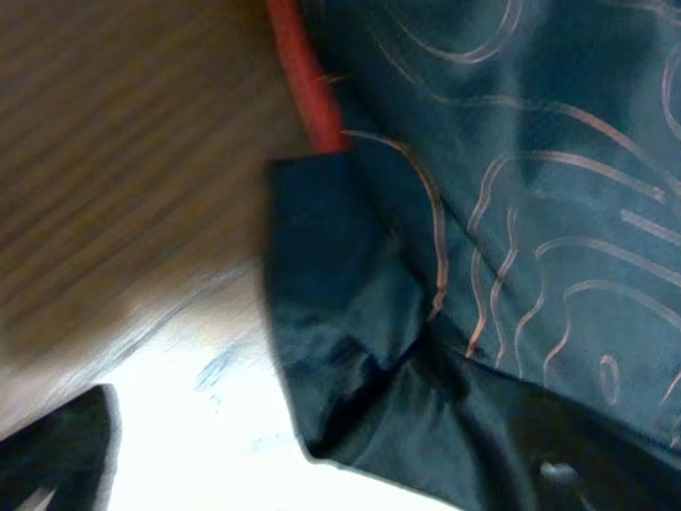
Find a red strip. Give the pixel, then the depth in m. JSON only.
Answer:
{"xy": [304, 85], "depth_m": 0.121}

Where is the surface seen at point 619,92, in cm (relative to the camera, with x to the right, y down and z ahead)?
(7.8, -4.6, 13.3)

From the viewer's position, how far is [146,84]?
11.2cm

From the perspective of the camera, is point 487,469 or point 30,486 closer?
point 30,486

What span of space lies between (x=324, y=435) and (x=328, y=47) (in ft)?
0.362

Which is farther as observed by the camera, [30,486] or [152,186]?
[152,186]

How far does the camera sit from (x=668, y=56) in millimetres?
135

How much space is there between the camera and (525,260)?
125 millimetres

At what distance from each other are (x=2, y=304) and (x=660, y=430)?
0.204 meters

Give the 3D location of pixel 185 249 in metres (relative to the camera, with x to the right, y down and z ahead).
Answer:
(-0.042, -0.002, 0.121)

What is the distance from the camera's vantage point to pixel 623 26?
0.132 meters

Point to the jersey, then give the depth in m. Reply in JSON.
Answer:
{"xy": [572, 213], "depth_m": 0.134}

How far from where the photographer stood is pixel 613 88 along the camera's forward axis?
13.2 cm

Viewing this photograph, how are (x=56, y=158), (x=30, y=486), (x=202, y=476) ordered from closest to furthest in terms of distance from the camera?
(x=30, y=486) → (x=56, y=158) → (x=202, y=476)

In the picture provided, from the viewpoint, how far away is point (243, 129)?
0.397ft

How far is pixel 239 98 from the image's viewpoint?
0.119 meters

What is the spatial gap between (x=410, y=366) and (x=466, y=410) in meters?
0.020

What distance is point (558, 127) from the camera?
0.424ft

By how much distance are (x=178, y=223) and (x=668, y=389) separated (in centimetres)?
16.5
